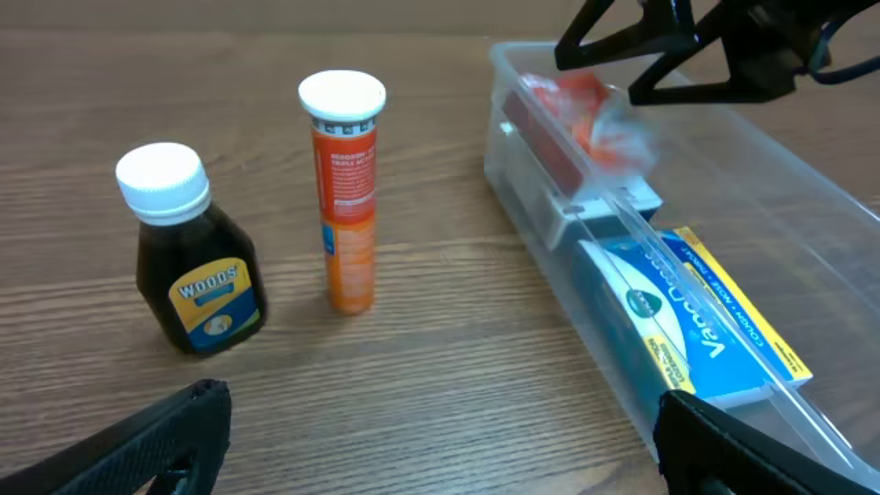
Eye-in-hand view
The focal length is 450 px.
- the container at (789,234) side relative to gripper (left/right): right
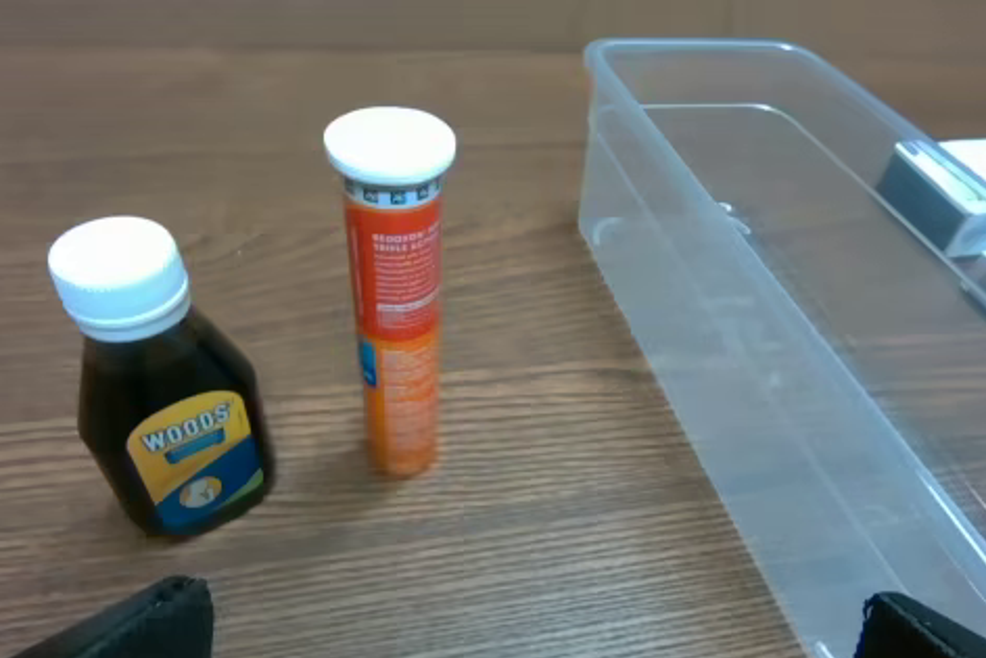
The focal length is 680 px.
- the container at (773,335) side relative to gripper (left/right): right
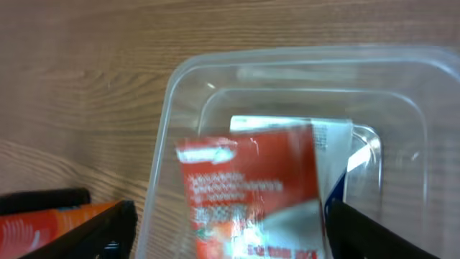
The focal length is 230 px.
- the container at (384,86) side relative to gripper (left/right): right
